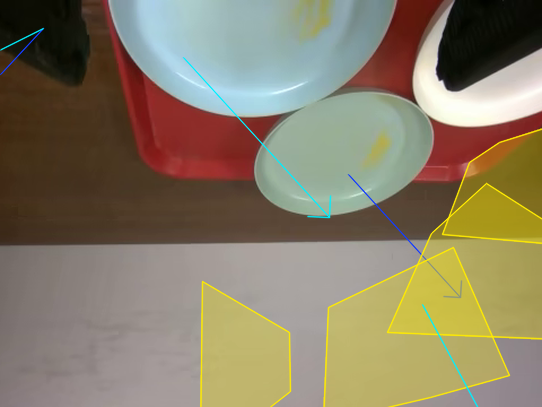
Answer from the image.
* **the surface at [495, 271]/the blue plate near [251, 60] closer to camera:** blue plate near [251, 60]
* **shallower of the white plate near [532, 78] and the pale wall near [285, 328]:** white plate
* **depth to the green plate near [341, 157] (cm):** 41.0
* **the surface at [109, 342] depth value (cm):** 51.8
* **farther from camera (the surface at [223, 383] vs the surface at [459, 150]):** surface at [223, 383]
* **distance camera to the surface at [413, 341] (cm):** 59.0
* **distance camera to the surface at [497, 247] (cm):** 70.7
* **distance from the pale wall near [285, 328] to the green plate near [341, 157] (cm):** 29.6
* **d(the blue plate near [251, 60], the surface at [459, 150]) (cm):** 27.9
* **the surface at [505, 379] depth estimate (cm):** 58.2
